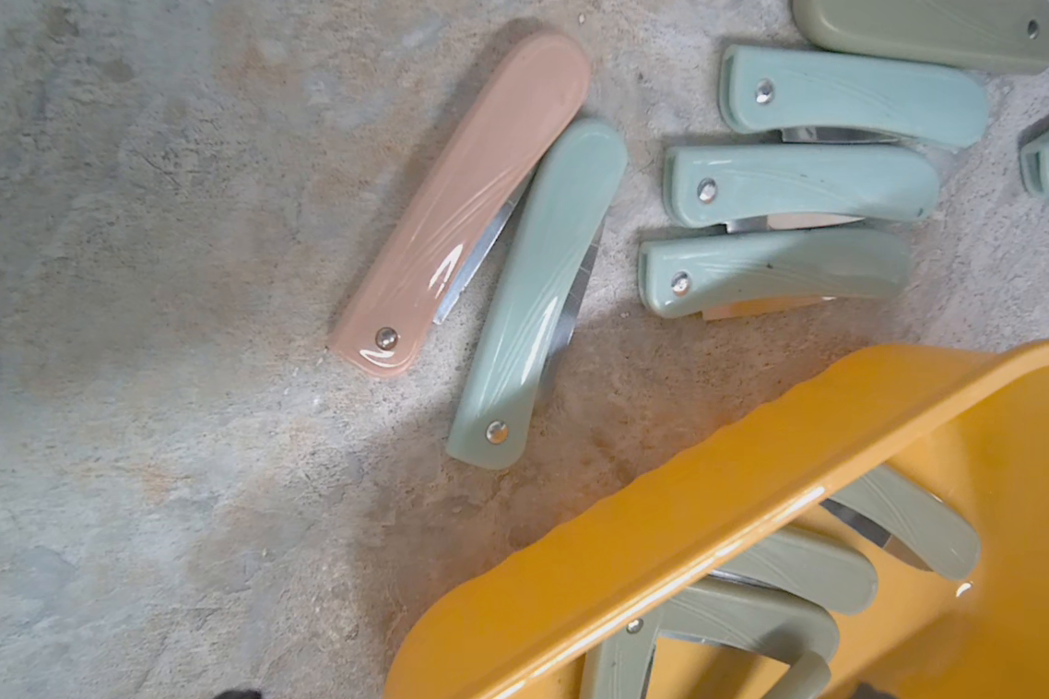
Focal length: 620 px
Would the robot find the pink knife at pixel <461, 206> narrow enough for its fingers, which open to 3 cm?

yes

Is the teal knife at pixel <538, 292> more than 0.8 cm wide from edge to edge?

yes

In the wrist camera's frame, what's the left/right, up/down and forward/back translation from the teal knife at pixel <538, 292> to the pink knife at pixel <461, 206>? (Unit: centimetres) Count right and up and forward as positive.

-1.9, 1.9, -1.3

